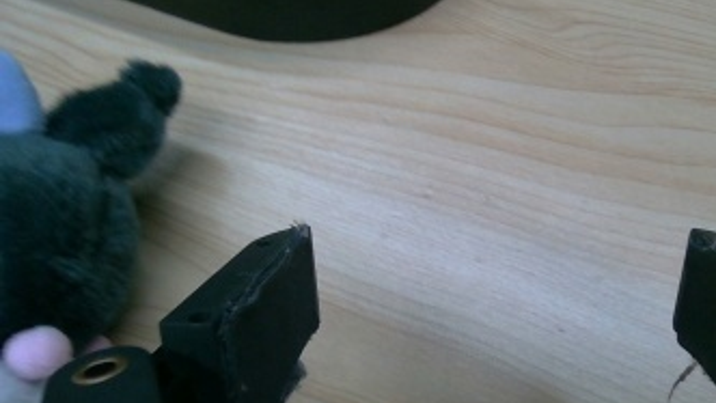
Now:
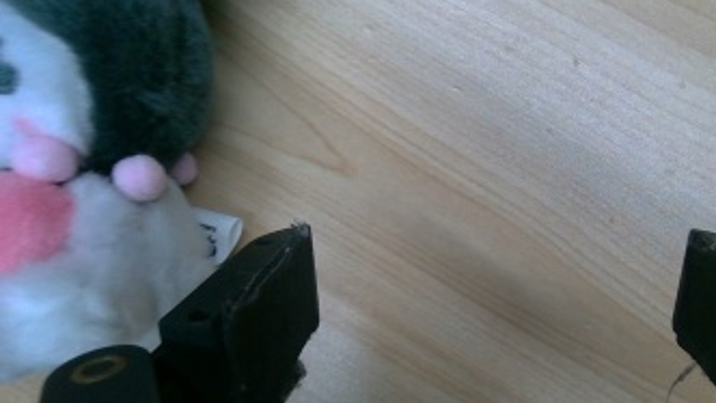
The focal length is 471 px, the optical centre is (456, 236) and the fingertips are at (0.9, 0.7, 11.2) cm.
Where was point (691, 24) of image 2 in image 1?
[576, 155]
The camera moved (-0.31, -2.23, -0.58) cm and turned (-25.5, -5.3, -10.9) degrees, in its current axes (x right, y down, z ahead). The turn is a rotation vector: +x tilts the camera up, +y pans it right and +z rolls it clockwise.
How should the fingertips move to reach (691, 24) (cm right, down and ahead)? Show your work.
Same point in image 1: (576, 155)
Lens distortion: small
Without the rotation = (576, 155) rotated by (25.5, 5.3, 10.9) degrees = (692, -65)
Parallax in y = -65 − 24 = -89 px
Pixels from centre = -65 − 236 = -301 px
Depth = (focal length × move down − pixels from centre × move ahead) ÷ parallax = (471 × (-2.23) − (-301) × (-0.58)) ÷ (-89) = (-1050.33 − 174.58) ÷ (-89) = -1224.91 ÷ (-89) = 13.8 cm
Right of the camera = (x − centre x) × depth ÷ focal length = (691 − 456) × 13.8 ÷ 471 = 6.9 cm
Down from the camera = (y − centre y) × depth ÷ focal length = (24 − 236) × 13.8 ÷ 471 = -6.2 cm
Offset = (right, down, depth) − fingertips = (6.9, -6.2, 13.8) − (0.9, 0.7, 11.2) = (6.0, -6.9, 2.6) cm
Would the fingertips close on that exact spot? no
